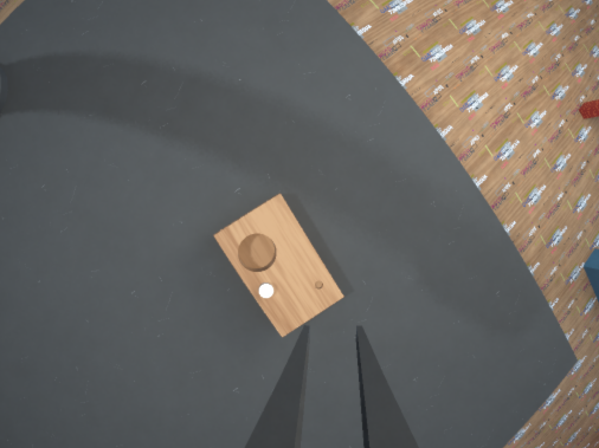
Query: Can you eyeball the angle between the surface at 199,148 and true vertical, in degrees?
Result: 90
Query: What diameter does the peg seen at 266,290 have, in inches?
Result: 0.6
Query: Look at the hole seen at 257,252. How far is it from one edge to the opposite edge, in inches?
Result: 1.6
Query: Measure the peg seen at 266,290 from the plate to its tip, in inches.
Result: 0.4
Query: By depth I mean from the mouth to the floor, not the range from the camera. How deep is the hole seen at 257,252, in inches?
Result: 0.9
